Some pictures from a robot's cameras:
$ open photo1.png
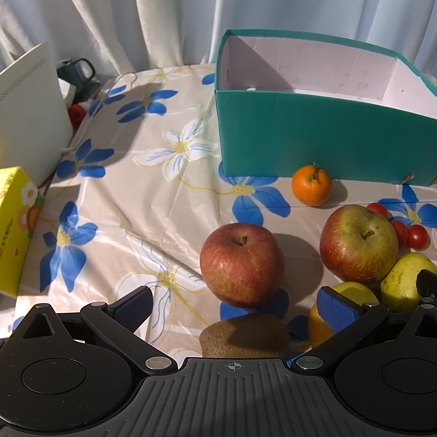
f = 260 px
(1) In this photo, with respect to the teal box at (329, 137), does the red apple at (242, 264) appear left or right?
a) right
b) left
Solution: b) left
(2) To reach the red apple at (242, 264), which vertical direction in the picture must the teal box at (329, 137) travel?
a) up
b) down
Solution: b) down
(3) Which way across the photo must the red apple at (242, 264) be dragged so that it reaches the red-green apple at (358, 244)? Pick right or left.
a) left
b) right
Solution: b) right
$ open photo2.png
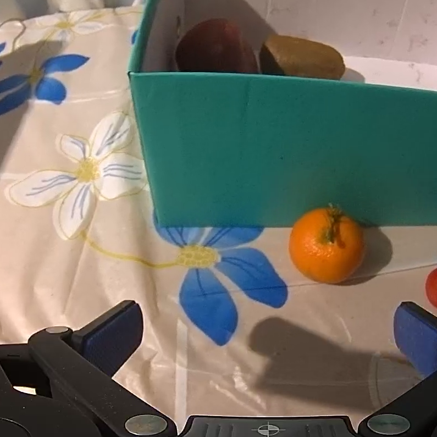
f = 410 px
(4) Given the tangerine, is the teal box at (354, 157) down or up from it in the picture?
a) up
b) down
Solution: a) up
